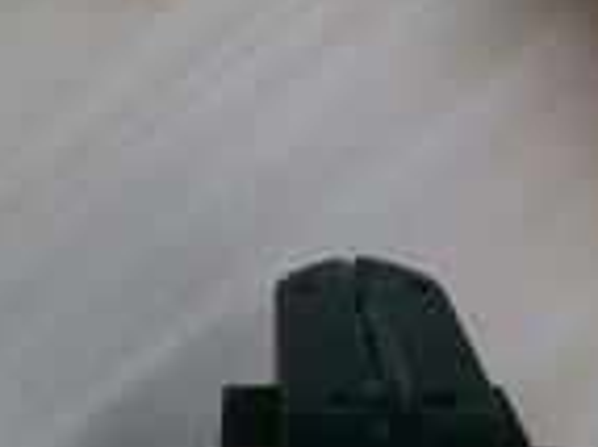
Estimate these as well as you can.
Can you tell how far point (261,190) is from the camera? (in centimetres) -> The camera is 14.9 centimetres from point (261,190).
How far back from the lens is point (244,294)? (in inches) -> Maybe 5.5 inches.
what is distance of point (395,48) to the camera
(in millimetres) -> I'd estimate 165 millimetres.
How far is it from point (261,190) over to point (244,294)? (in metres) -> Looks like 0.019 metres.
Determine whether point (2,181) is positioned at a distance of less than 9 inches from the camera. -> yes
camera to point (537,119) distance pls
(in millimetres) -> About 159 millimetres.
